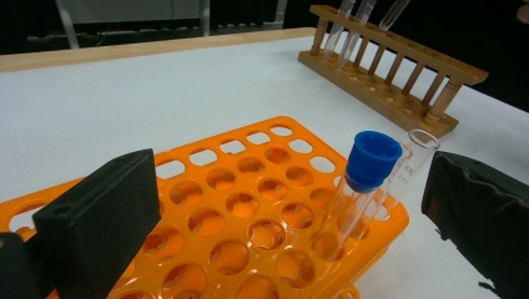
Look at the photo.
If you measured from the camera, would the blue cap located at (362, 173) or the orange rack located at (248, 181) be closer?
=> The blue cap, by the look of it.
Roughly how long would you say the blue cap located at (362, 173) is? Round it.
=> It's 1 inch long.
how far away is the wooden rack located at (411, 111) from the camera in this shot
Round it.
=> It's about 14 inches away.
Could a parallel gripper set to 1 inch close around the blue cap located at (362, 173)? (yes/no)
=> Yes
